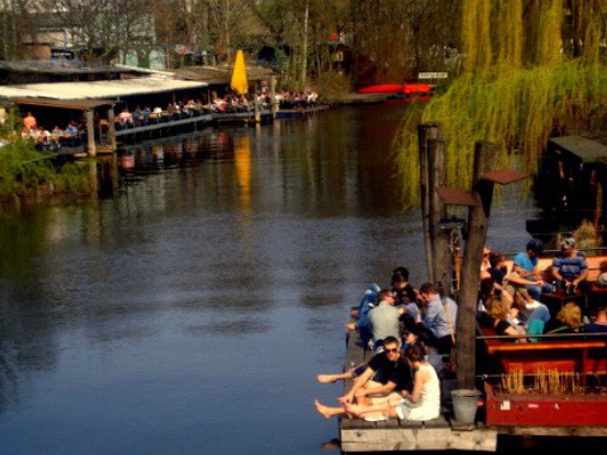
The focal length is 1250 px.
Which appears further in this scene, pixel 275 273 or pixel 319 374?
pixel 275 273

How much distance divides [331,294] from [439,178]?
21.0 ft

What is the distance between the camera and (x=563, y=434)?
13.6 m

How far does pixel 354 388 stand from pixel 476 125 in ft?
34.0

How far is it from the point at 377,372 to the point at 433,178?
4469 mm

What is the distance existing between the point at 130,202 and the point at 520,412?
27.4m

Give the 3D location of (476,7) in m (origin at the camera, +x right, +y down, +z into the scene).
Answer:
(3.35, -4.28, 24.34)

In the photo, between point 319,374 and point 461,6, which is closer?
point 319,374

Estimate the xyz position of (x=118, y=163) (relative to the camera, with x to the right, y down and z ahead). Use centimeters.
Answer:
(-764, -263, 5203)

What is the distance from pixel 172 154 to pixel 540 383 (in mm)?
44082

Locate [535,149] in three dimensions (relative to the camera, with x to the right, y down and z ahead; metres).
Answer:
(4.48, -1.51, 24.20)

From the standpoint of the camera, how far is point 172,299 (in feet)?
81.0

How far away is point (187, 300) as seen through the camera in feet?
80.6

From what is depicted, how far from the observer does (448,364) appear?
629 inches

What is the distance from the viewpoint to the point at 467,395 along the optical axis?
44.8 feet

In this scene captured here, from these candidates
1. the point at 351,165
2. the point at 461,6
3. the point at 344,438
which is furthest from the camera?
the point at 351,165

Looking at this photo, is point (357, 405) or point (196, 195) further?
point (196, 195)

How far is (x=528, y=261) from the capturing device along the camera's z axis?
19823 millimetres

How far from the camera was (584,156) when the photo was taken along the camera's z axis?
21.6m

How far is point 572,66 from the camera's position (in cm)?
2362

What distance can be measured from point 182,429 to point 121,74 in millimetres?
60960

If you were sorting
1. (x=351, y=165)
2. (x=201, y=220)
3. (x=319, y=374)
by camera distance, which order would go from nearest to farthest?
(x=319, y=374)
(x=201, y=220)
(x=351, y=165)

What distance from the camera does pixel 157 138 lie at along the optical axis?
66.1m
